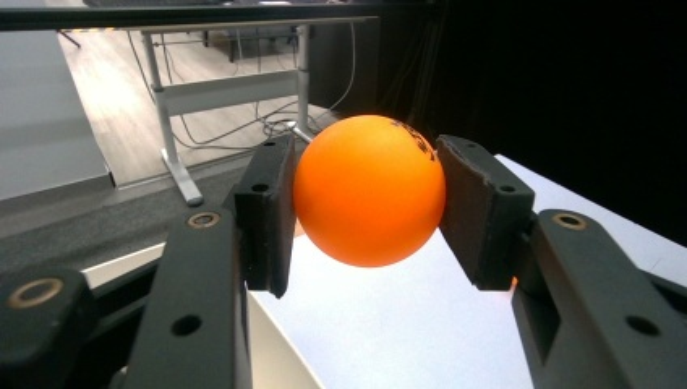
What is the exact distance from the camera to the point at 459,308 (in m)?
0.393

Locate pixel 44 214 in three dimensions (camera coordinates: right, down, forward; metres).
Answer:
(-1.240, 0.083, 1.447)

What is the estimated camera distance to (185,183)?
1.630m

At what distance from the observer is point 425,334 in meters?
0.362

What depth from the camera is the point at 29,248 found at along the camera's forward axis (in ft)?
4.247

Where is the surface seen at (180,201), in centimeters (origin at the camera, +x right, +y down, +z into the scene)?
(-74.1, 3.2, 159.7)

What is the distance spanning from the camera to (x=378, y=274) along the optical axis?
1.390 feet

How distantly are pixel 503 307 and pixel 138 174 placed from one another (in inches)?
71.59

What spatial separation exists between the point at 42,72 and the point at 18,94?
4.82 inches

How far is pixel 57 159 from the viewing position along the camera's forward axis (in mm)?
1503

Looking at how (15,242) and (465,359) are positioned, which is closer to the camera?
(465,359)

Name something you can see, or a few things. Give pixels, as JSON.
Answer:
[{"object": "orange ball", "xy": [370, 190]}]

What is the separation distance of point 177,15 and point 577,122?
1245 mm

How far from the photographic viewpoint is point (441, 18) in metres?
1.446

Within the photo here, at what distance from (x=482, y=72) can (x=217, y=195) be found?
1.310m

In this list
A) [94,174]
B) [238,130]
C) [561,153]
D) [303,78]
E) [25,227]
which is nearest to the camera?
[561,153]

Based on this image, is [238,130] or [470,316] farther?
[238,130]

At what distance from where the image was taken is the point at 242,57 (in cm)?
358.7
